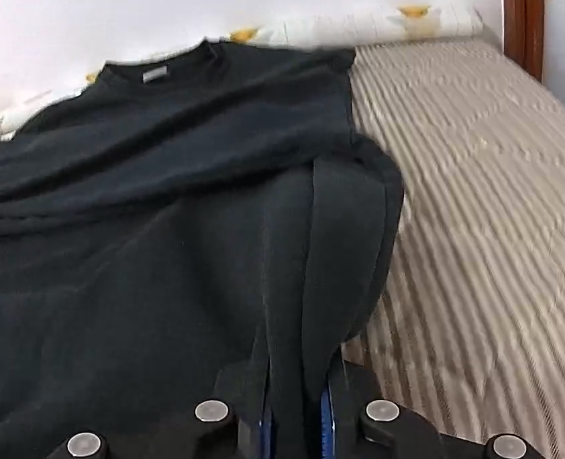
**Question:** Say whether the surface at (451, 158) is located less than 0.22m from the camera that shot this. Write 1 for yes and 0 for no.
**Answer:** 0

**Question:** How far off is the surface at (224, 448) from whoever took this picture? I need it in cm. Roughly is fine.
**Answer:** 8cm

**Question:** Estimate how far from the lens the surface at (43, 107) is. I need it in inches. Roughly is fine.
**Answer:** 23in

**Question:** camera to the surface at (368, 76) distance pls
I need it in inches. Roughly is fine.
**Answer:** 18in

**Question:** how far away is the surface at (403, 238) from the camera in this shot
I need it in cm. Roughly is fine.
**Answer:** 25cm

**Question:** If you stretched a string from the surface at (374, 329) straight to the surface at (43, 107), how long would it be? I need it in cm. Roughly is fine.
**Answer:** 62cm

